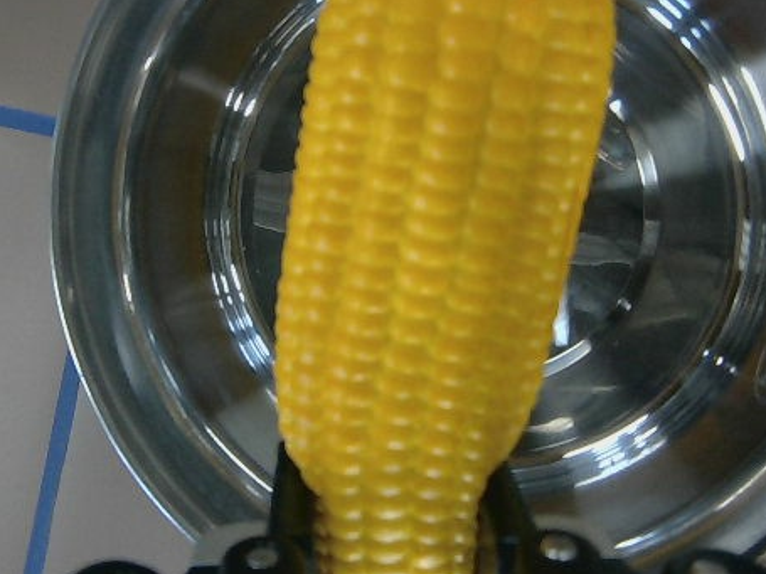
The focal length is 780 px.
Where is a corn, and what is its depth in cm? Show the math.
Location: (457, 95)
Opposite edges: (286, 239), (564, 280)
Size in pixels = sqrt((564 - 286)^2 + (280 - 239)^2) = 281 px
Physical size: about 4.5 cm
Distance from the camera = focal length * physical size / size in pixels = 780 * 4.5 / 281 = 12.5 cm
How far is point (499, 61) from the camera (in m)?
0.115
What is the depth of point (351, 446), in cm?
13.0
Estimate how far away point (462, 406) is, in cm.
12.7
